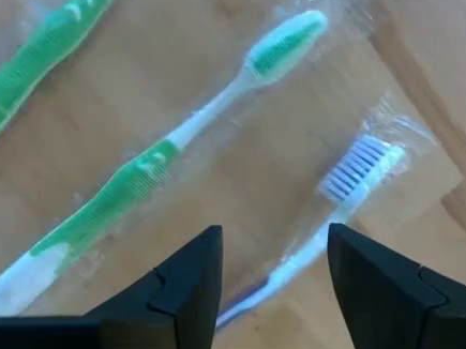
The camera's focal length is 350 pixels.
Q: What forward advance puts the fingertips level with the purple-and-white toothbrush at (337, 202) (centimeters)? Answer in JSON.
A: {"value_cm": 2.8}
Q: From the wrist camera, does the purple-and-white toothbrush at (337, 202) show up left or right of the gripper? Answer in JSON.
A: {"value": "right"}
